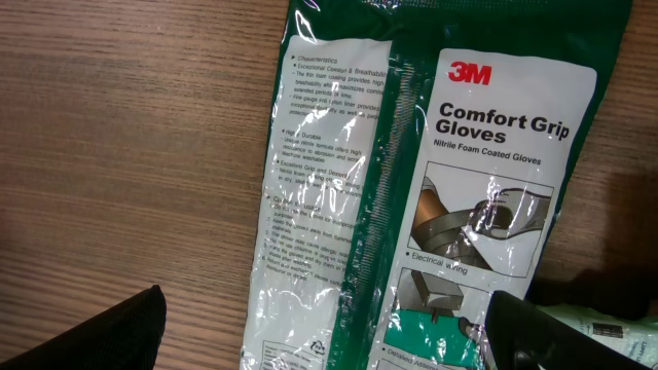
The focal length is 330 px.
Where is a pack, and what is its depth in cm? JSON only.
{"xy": [329, 185], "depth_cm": 15.7}
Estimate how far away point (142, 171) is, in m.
0.19
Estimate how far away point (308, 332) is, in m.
0.17
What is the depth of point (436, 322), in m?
0.14
